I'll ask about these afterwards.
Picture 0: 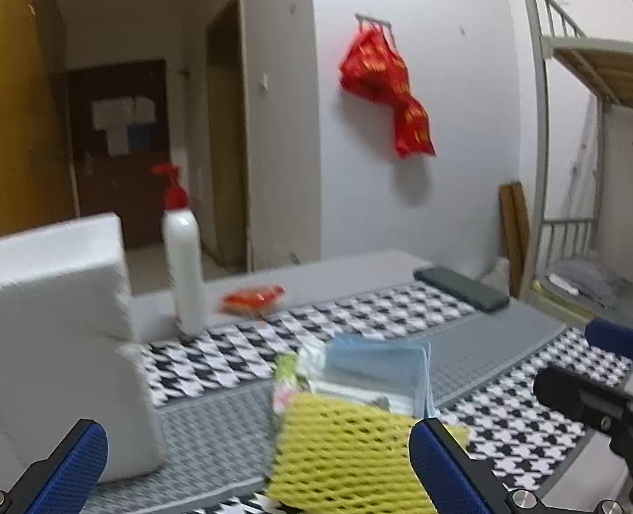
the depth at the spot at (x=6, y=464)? 14.6 centimetres
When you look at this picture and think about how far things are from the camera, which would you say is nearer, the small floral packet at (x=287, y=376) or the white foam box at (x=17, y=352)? the white foam box
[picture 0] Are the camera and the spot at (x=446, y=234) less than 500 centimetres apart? yes
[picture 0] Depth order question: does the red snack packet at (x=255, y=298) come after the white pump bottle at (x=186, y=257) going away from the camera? yes
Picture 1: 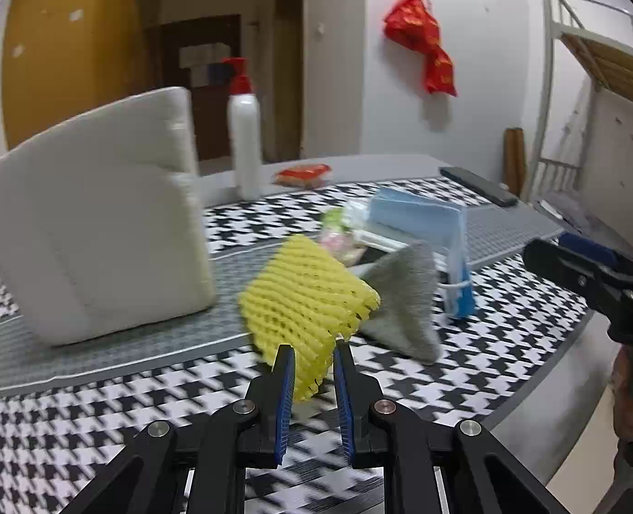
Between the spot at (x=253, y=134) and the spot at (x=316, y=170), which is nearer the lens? the spot at (x=253, y=134)
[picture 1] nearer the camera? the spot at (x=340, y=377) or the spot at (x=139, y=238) the spot at (x=340, y=377)
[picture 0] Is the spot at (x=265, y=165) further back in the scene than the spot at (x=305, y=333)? yes
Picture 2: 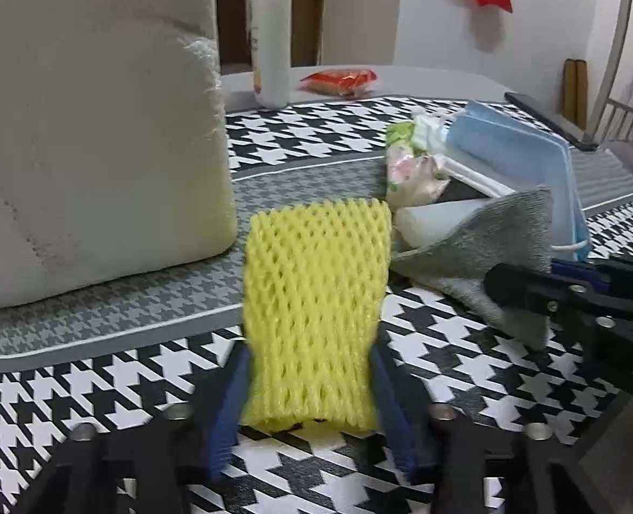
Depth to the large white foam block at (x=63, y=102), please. 8.3 centimetres
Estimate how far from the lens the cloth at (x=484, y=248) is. 14.2 centimetres
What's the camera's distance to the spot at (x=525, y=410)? 11.3 centimetres
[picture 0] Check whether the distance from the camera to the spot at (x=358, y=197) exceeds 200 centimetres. no
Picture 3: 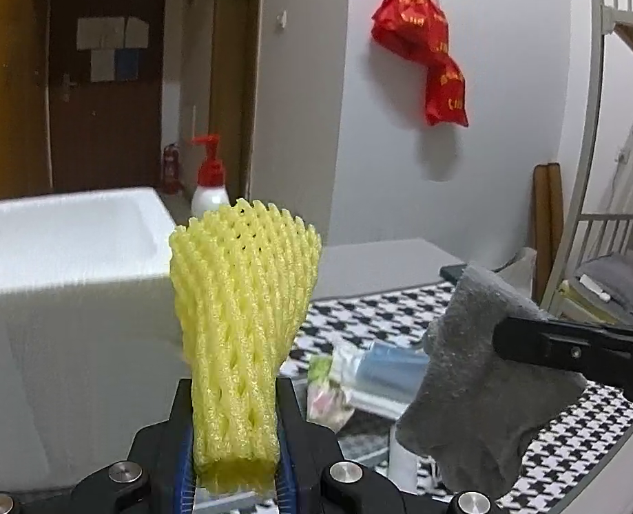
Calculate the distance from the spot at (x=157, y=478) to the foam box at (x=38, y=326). 14.8 centimetres
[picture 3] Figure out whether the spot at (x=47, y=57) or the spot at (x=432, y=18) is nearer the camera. the spot at (x=432, y=18)
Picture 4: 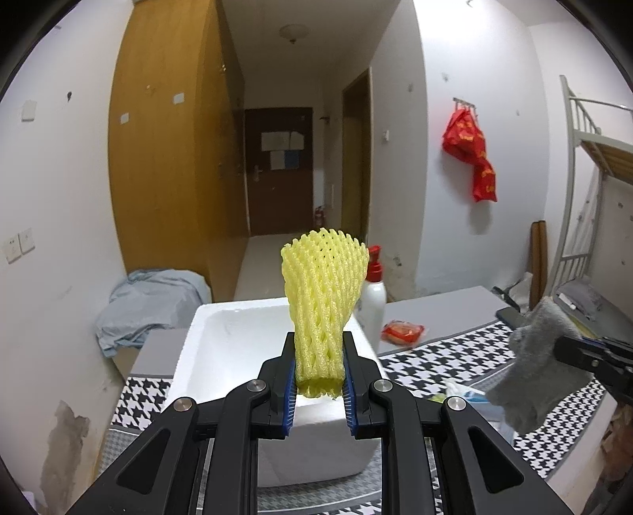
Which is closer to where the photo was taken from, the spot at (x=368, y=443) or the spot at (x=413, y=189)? the spot at (x=368, y=443)
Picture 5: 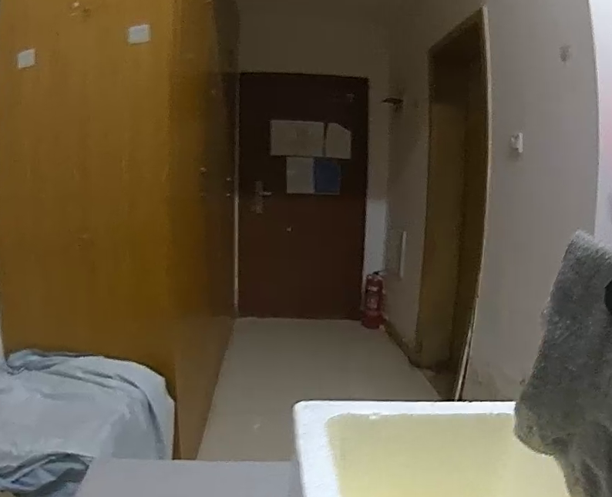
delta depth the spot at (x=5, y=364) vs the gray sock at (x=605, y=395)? 108.2 centimetres
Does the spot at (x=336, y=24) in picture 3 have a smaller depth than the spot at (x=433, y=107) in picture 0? yes
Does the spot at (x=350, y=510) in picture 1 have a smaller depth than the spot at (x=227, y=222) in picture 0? yes
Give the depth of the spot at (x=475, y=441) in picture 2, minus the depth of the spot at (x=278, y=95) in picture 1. -235.8 centimetres
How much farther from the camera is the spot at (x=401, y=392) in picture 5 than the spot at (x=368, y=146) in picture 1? 110.1 centimetres
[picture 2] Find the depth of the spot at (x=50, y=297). 14.2 centimetres
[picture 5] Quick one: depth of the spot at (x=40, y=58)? 120.5 centimetres
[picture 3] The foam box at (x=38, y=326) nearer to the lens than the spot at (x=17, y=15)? yes
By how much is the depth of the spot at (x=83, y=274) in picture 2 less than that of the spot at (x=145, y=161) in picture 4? 82.9 centimetres
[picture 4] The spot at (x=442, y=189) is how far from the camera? 125.0 centimetres
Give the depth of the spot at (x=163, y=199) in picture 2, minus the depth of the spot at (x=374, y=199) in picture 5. -373.6 centimetres
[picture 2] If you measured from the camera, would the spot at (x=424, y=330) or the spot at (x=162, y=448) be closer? the spot at (x=162, y=448)
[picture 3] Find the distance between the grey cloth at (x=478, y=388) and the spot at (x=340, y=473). 12.6 centimetres
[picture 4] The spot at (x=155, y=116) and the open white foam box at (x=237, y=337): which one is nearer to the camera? the open white foam box at (x=237, y=337)
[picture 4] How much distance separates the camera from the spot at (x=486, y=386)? 31.4 centimetres
